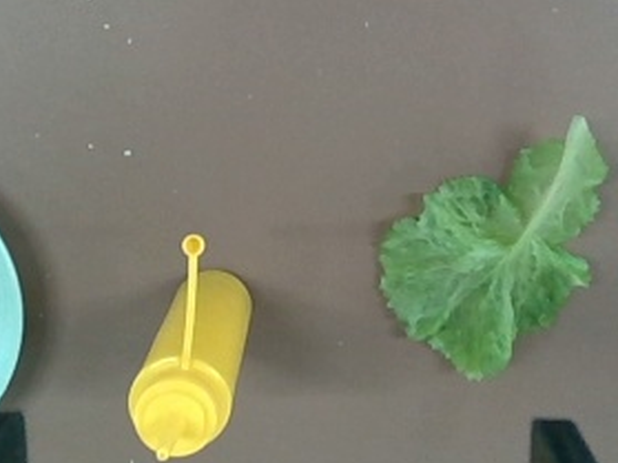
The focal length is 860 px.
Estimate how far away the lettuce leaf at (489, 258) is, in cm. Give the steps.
Physical size ≈ 15.9 cm
Opposite edges: (411, 333), (599, 154)
Size in pixels = √((599 − 411)² + (333 − 154)²) = 260 px
Distance = focal length × physical size ÷ size in pixels = 860 × 15.9 ÷ 260 = 52.6 cm
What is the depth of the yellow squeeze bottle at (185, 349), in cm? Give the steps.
Physical size ≈ 4.4 cm
Opposite edges: (155, 339), (239, 368)
Size in pixels = √((239 − 155)² + (368 − 339)²) = 89 px
Distance = focal length × physical size ÷ size in pixels = 860 × 4.4 ÷ 89 = 42.5 cm
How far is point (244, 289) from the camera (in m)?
0.533
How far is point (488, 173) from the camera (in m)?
0.530
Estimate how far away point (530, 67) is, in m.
0.522
